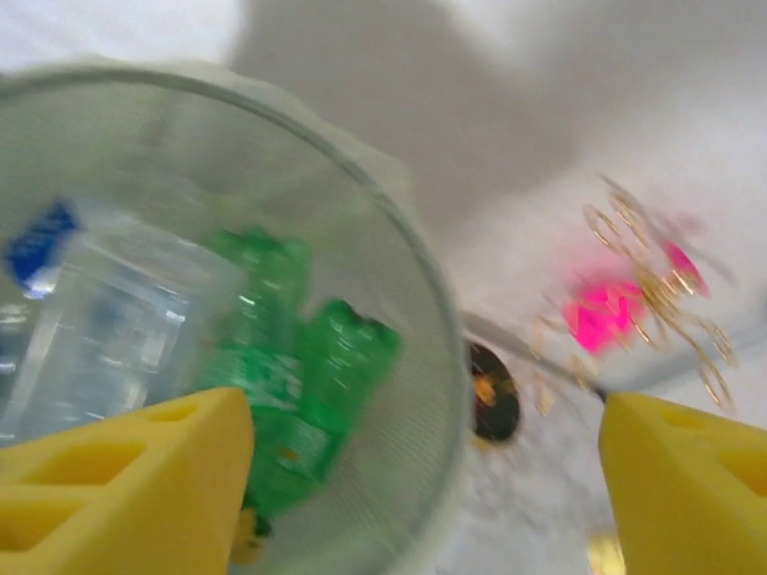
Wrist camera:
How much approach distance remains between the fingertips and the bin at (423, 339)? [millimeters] 191 mm
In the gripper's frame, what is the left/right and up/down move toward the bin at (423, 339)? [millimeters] 3 mm to the left, 135 mm down
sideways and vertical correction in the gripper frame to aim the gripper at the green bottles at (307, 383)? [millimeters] 70 mm to the left, 139 mm down
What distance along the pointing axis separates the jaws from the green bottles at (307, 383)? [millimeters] 154 mm
